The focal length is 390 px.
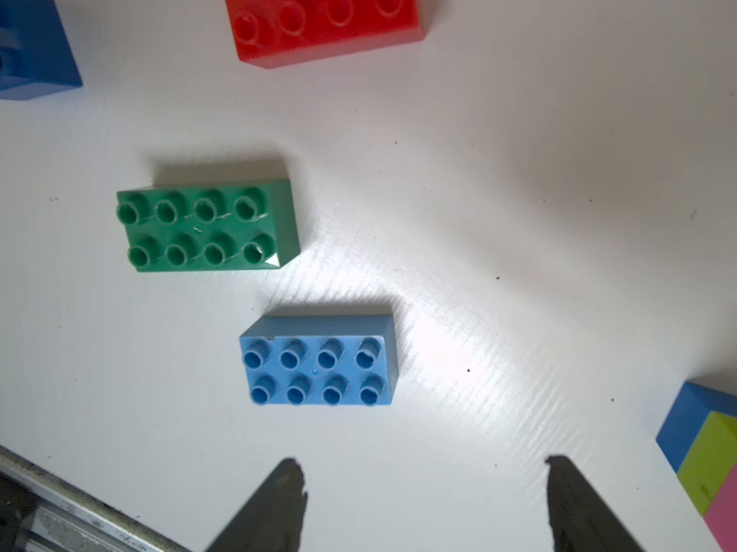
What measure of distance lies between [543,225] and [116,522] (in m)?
0.285

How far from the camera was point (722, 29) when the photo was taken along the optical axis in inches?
4.69

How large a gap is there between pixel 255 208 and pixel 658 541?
9.55 inches

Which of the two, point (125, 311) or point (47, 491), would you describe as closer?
point (125, 311)

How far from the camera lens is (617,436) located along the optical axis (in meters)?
0.171

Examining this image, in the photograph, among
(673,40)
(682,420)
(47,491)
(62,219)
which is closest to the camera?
(673,40)

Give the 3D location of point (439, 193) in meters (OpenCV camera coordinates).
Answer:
(0.030, -0.031, 0.155)

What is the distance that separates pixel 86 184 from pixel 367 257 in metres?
0.126

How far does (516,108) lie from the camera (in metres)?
0.140

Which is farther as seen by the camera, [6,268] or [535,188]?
[6,268]

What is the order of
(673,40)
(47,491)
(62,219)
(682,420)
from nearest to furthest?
(673,40) → (682,420) → (62,219) → (47,491)

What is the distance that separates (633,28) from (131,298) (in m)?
0.235

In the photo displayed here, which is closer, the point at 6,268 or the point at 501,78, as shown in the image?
the point at 501,78

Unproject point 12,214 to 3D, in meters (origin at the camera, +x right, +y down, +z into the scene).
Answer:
(-0.158, -0.026, 0.197)

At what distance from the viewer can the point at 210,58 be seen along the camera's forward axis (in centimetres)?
15.8

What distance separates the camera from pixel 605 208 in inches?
5.67

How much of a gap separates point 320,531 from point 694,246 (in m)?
0.227

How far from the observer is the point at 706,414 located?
0.464 feet

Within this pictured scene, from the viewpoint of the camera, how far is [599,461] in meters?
0.177

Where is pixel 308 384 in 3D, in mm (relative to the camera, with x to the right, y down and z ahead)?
(-24, 44, 174)

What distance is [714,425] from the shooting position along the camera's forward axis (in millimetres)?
137

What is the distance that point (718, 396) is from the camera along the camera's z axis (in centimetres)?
14.9

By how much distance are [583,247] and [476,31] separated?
0.288 feet
